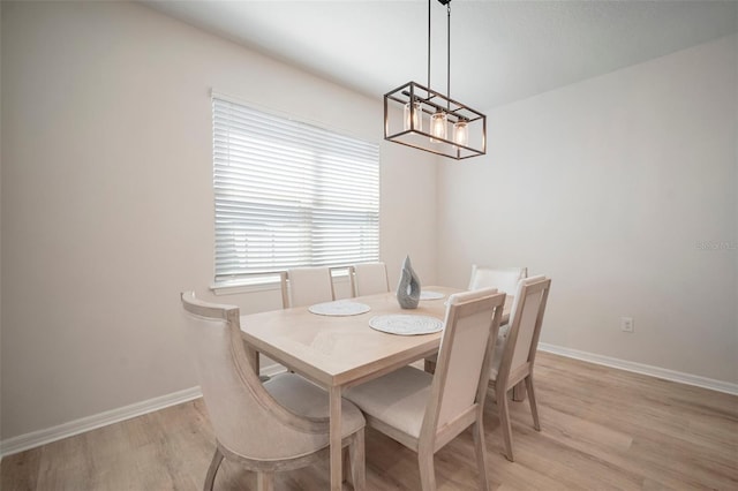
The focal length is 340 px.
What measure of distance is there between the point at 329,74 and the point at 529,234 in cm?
250

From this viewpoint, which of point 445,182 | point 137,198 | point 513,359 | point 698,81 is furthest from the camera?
point 445,182

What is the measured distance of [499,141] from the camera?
3748 mm

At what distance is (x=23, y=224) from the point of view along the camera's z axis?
1815 millimetres

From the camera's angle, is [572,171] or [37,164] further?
[572,171]

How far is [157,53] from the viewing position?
223 cm

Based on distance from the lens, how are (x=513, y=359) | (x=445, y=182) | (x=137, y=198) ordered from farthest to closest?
(x=445, y=182), (x=137, y=198), (x=513, y=359)

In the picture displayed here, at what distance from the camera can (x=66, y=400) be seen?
1.95 meters

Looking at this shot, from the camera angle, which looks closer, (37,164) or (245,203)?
(37,164)

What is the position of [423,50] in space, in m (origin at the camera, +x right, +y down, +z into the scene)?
(0.42, -1.51, 2.64)

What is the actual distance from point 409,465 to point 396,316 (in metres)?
0.72

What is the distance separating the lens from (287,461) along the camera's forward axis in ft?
3.85

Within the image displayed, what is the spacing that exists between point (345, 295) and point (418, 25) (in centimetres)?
229

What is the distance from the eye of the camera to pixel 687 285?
2668 mm

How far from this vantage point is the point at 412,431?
4.22ft

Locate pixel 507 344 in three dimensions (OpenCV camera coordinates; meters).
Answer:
(0.71, 0.50, 1.74)

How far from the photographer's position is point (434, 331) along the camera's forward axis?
1540 mm

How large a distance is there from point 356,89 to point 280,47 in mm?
904

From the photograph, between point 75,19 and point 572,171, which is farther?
point 572,171

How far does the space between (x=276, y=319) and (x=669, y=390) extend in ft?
9.51

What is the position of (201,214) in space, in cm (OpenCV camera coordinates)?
(-119, -22, 243)

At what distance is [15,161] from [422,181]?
346 cm

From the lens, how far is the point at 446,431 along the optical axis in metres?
1.32
